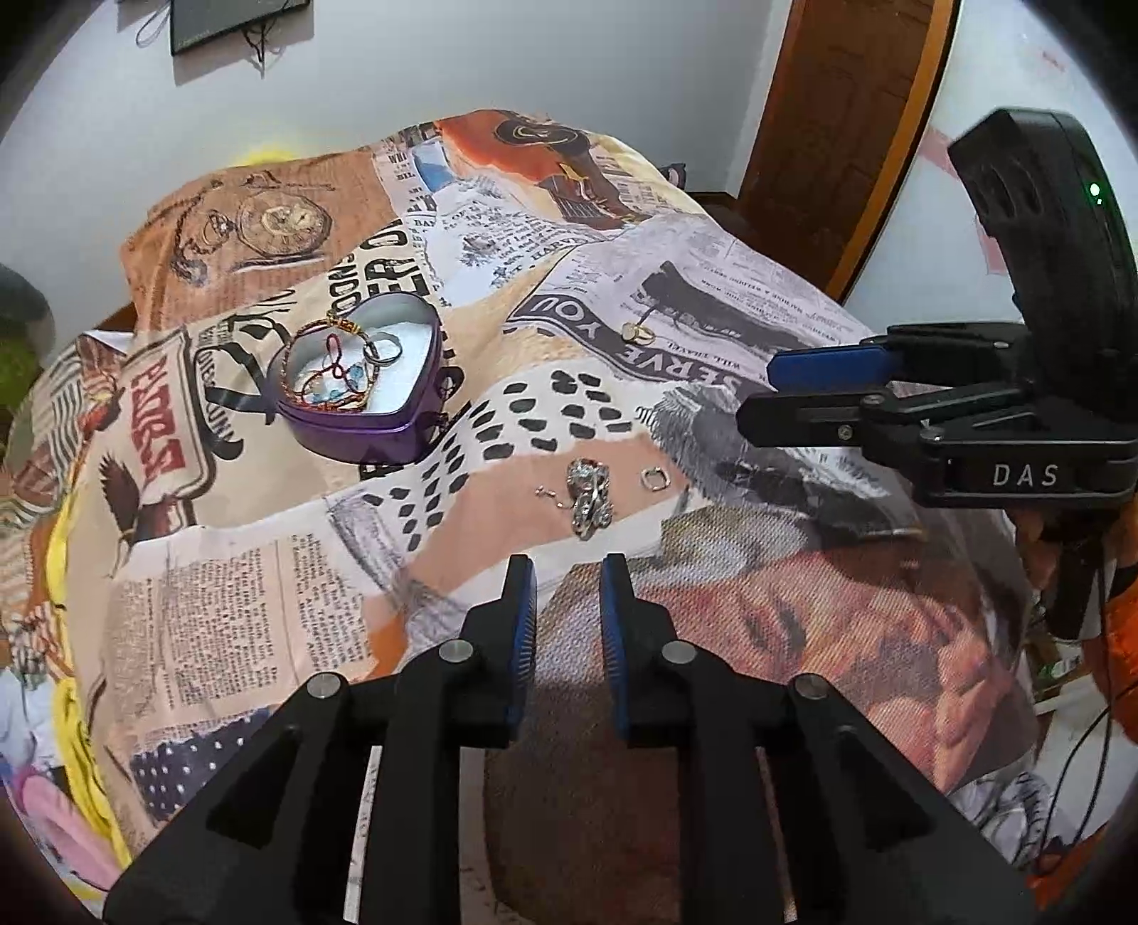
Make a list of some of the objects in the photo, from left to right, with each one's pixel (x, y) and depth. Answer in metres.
- purple heart-shaped box: [410, 393], 0.186 m
- silver ring: [587, 479], 0.164 m
- silver ring: [653, 479], 0.164 m

